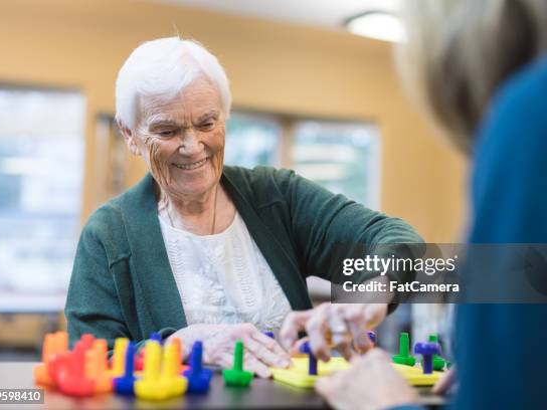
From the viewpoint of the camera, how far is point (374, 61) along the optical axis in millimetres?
5884

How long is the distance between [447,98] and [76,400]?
1.76 feet

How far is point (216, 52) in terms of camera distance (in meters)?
5.21

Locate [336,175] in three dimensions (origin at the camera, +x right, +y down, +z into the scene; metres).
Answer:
(0.53, -0.25, 5.84)

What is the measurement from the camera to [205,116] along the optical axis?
1.40 m

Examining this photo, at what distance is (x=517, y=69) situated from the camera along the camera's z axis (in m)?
0.62

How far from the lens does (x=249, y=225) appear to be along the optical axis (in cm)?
148

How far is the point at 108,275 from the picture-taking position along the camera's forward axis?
1293mm

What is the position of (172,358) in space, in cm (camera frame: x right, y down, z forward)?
(-12, 18, 83)

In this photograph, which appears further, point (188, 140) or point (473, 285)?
point (188, 140)

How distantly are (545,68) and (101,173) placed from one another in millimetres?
4699

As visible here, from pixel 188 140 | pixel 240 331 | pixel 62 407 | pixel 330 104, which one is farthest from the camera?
pixel 330 104

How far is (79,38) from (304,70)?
69.8 inches

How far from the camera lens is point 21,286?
16.3 ft

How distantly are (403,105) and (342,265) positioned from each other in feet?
15.4

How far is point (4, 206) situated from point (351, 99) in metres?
2.88

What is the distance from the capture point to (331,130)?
587cm

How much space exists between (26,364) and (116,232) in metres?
0.34

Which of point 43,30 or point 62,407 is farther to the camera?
point 43,30

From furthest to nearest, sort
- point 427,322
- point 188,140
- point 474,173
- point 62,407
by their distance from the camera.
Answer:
point 427,322
point 188,140
point 62,407
point 474,173

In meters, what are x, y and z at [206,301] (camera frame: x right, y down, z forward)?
(-0.13, 0.19, 1.37)

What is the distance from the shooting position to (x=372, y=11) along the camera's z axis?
15.2 feet
